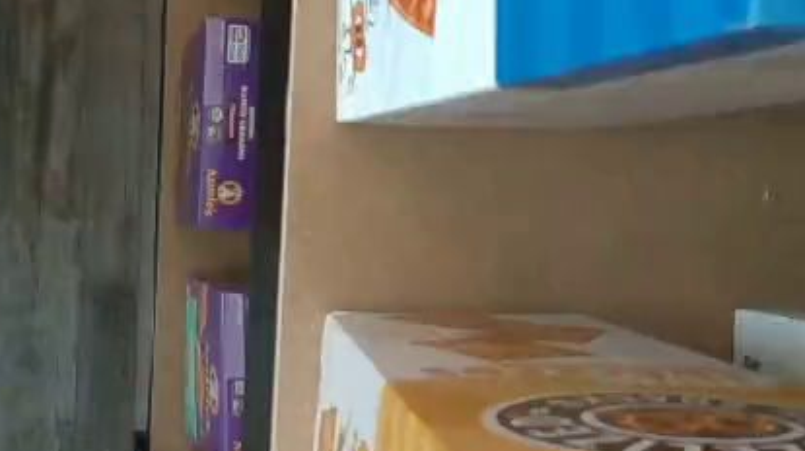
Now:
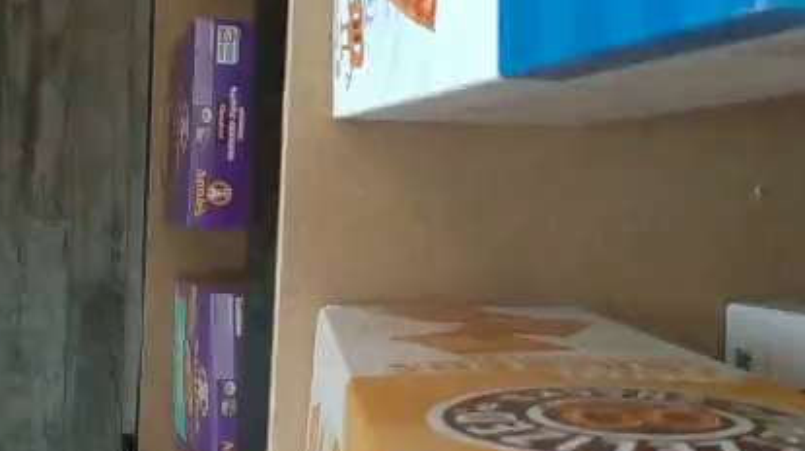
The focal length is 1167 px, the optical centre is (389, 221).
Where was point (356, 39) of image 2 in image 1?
[359, 44]
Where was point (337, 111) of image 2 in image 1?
[340, 116]
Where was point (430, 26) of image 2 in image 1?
[429, 33]
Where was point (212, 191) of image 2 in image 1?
[223, 190]
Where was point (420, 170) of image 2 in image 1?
[424, 174]
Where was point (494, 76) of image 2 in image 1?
[492, 86]
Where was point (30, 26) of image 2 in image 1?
[42, 24]
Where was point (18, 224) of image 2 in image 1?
[30, 222]
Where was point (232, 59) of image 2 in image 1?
[242, 58]
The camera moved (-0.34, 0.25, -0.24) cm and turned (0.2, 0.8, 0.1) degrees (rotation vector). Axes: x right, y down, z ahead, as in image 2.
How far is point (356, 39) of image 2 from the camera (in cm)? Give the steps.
Match in image 1: (359, 44)
Lens distortion: small
With the camera's turn undone = (359, 44) rotated by (-0.2, -0.8, -0.1) degrees = (342, 48)
Shift in x = 342 − 356 = -14 px
Pixels from centre = 342 − 389 = -47 px
Depth = (focal length × move right − pixels from centre × move ahead) ÷ shift = (1167 × (-0.34) − (-47) × (-0.24)) ÷ (-14) = (-396.78 − 11.28) ÷ (-14) = -408.06 ÷ (-14) = 29.1 cm
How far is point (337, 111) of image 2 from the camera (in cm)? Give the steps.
Match in image 1: (340, 116)
Lens distortion: small
With the camera's turn undone = (340, 116) rotated by (-0.2, -0.8, -0.1) degrees = (324, 120)
Shift in x = 324 − 337 = -13 px
Pixels from centre = 324 − 389 = -65 px
Depth = (focal length × move right − pixels from centre × move ahead) ÷ shift = (1167 × (-0.34) − (-65) × (-0.24)) ÷ (-13) = (-396.78 − 15.6) ÷ (-13) = -412.38 ÷ (-13) = 31.7 cm
